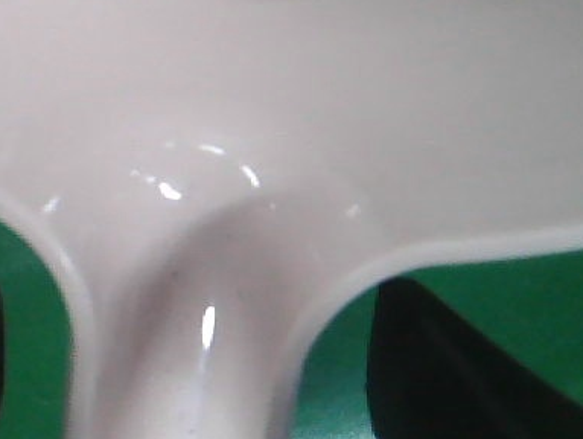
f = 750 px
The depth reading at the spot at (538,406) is 8.9 cm.
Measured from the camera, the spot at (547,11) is 12.5 cm away.
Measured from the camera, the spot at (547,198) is 13.2 cm away.
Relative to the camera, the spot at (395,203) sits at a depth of 11.5 cm.
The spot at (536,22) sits 12.5 cm from the camera.
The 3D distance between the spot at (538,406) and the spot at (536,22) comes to 6.5 cm.
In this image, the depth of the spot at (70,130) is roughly 11.1 cm.
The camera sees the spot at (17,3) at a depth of 11.6 cm.
